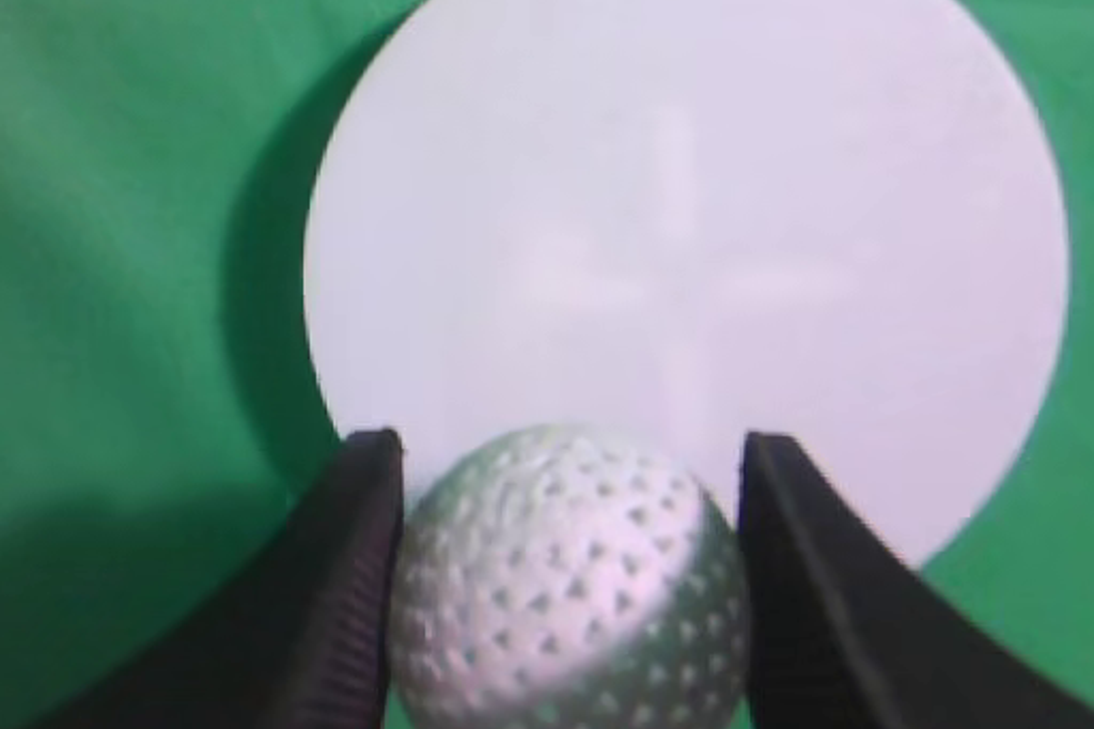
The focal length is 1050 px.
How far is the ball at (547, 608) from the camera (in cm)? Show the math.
Actual size ≈ 3.5 cm
Edge pixels: (392, 608), (744, 608)
Size in pixels = 744 − 392 = 352 px
Depth = focal length × actual size ÷ size in pixels = 1050 × 3.5 ÷ 352 = 10.4 cm
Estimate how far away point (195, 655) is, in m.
0.075
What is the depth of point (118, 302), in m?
0.184
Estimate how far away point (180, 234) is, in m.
0.184
